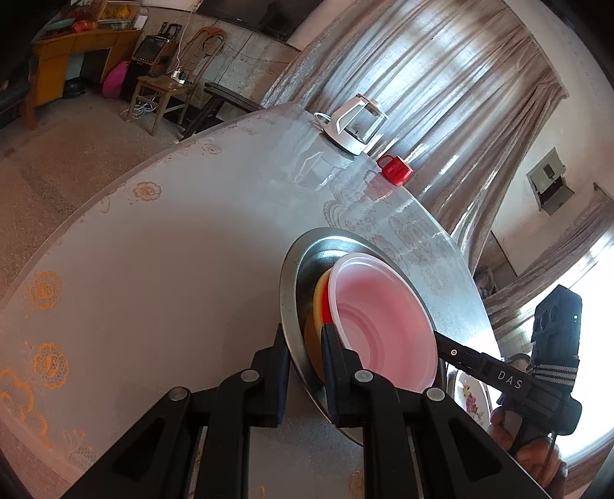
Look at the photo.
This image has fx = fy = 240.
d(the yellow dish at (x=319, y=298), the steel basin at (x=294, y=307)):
0.02 metres
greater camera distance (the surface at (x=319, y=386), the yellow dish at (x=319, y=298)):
the yellow dish at (x=319, y=298)
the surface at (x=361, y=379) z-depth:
0.07 metres
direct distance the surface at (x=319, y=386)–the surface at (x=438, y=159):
2.05 metres
